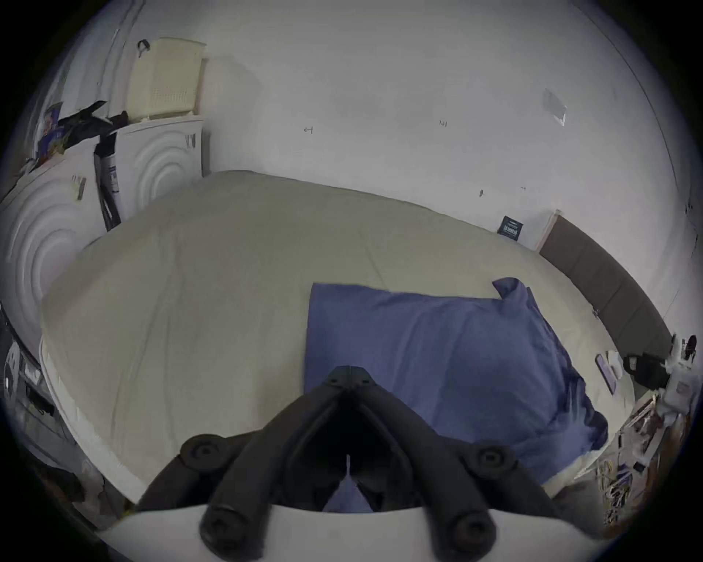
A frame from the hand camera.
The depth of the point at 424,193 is 99.6 cm.
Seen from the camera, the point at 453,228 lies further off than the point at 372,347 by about 54.1 cm.
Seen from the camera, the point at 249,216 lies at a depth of 51.3 cm.
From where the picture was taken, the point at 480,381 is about 25.8 cm away.
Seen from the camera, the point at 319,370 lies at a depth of 23.9 cm.
